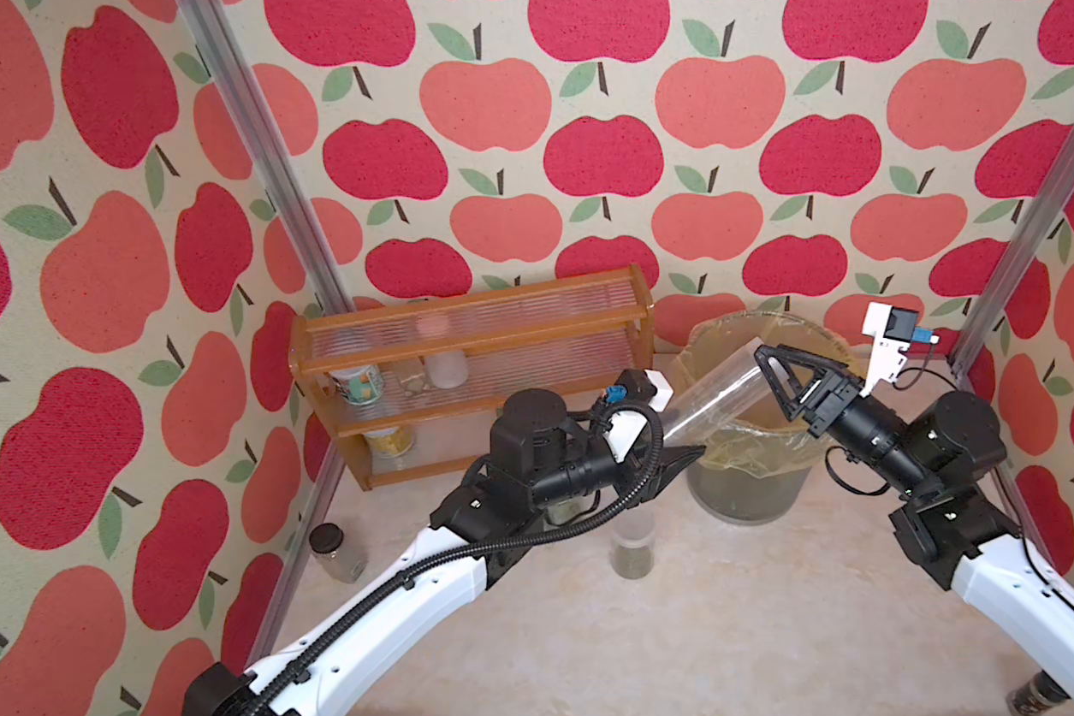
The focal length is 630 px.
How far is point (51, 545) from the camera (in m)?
0.594
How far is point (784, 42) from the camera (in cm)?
85.9
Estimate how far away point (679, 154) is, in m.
0.971
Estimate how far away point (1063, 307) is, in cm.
99.2
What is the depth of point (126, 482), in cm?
67.7
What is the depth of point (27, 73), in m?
0.580
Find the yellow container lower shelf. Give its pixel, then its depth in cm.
(388, 443), 103.8 cm
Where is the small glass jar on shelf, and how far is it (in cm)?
(416, 389), 96.5 cm
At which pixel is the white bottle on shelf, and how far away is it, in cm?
(448, 369), 96.9 cm
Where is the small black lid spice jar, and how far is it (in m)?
(347, 564), 0.910 m
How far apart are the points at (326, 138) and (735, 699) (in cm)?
99.4
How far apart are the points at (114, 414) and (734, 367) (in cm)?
66.0
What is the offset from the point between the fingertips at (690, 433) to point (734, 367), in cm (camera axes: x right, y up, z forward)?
4.2, 7.0, -3.9
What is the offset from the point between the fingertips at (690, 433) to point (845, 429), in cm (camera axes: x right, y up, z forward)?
14.4, 0.6, -8.1
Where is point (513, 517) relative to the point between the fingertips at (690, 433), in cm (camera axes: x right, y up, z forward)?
-17.1, -7.2, -13.6
